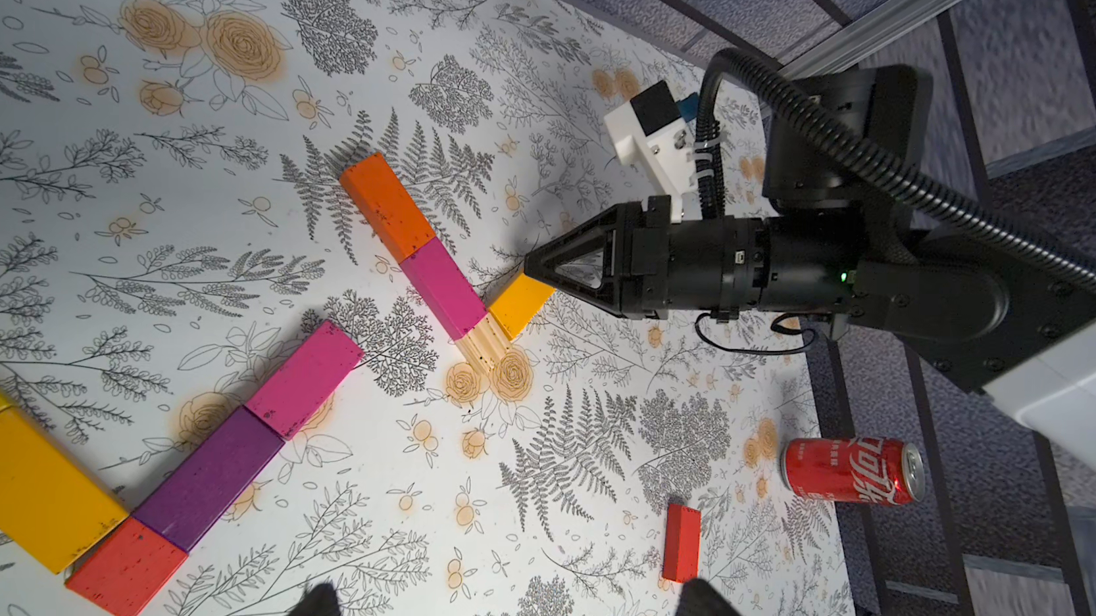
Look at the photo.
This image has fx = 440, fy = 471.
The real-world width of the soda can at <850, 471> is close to 6.3 cm.
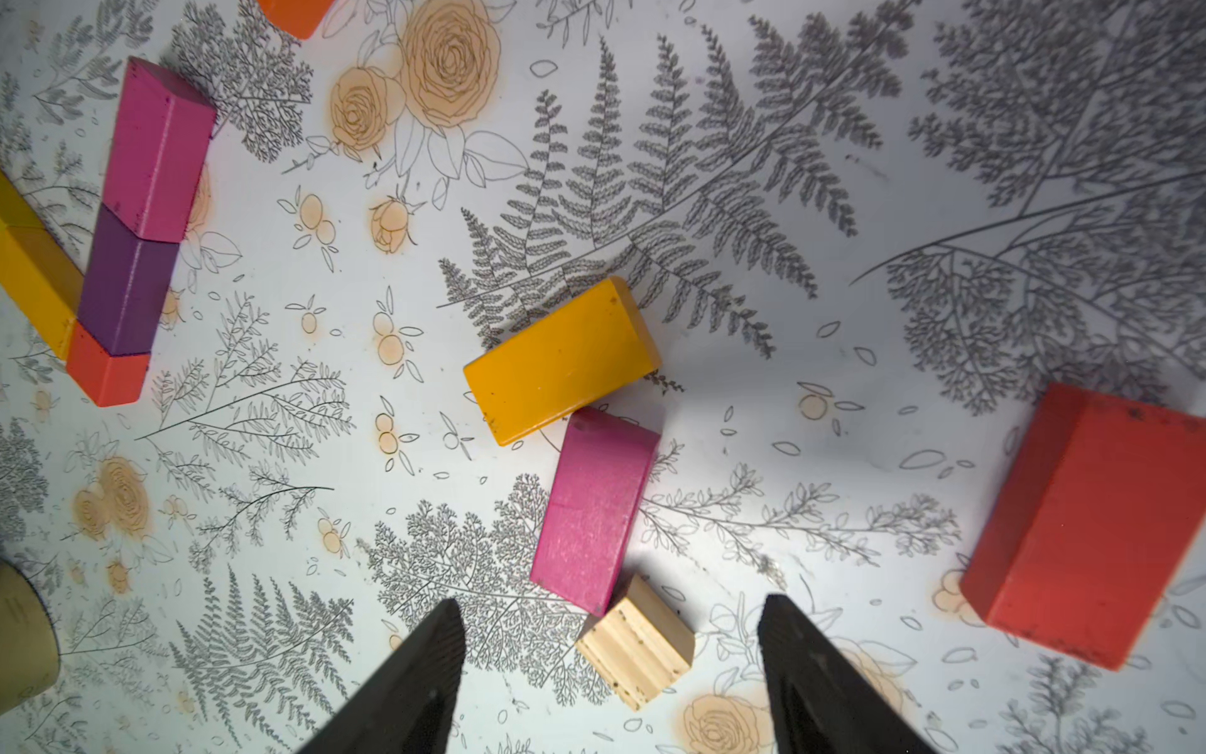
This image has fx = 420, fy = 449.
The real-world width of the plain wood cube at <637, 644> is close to 3.2 cm.
